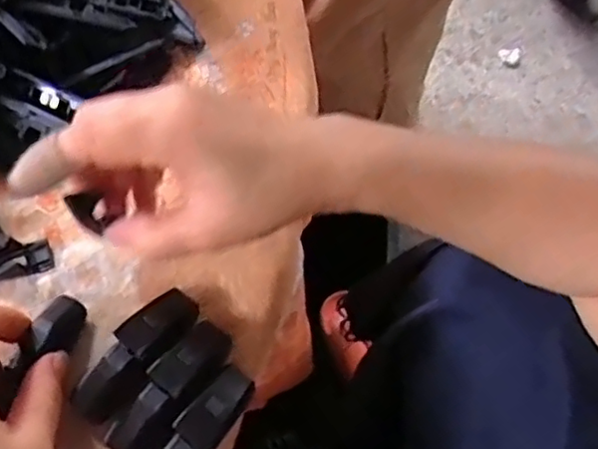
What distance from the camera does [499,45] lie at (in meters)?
1.25

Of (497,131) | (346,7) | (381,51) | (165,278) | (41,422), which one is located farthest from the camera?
(497,131)

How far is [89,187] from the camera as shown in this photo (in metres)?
0.29

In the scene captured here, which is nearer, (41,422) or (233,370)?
(41,422)

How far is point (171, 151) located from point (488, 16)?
44.87 inches

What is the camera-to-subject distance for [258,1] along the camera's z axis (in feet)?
1.38

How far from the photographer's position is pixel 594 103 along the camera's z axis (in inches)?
48.26

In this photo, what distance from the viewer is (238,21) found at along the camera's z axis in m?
0.41

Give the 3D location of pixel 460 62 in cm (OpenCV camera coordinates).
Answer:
(29.4, -29.7, 121.9)

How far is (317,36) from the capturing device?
31.47 inches

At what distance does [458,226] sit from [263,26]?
0.18 metres

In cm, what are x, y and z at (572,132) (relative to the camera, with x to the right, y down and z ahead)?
(50.5, -17.0, 124.8)

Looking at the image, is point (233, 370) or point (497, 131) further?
point (497, 131)

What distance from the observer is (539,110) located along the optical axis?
122.9cm

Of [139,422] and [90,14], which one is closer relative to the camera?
[139,422]

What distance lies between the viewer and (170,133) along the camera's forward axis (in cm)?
25.6

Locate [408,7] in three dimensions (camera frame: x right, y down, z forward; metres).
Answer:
(0.130, -0.262, 0.799)

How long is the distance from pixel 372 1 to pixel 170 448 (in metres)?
0.63

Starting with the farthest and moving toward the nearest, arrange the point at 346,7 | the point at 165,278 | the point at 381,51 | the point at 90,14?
the point at 381,51 → the point at 346,7 → the point at 90,14 → the point at 165,278

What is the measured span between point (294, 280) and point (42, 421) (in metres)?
0.16

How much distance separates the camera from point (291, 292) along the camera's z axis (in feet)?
1.16

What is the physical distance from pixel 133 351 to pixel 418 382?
0.753 feet

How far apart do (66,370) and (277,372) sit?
157mm
